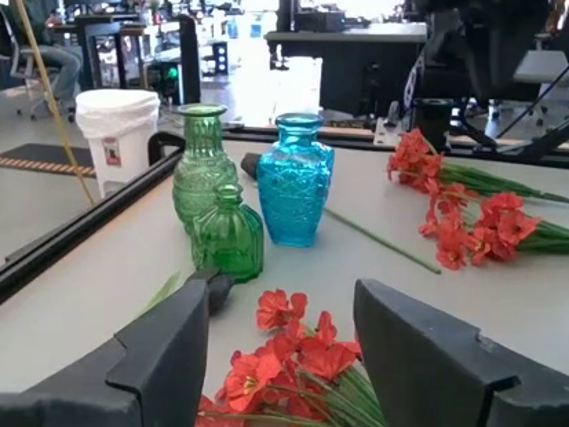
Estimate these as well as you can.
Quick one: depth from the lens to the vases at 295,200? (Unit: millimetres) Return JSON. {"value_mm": 438}
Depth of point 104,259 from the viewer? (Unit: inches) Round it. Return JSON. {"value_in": 17}
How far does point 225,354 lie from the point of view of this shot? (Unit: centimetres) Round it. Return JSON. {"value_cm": 32}
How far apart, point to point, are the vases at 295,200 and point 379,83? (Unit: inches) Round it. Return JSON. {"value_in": 40}
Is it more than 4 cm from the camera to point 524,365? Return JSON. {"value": true}
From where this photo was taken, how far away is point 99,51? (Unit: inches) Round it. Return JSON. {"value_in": 141}
